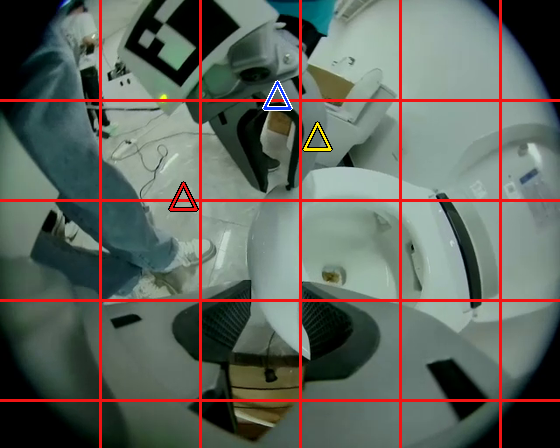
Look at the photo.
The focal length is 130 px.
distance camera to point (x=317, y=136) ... 10 cm
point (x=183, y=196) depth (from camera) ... 65 cm
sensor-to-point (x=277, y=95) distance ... 8 cm
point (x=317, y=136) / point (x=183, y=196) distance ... 80 cm
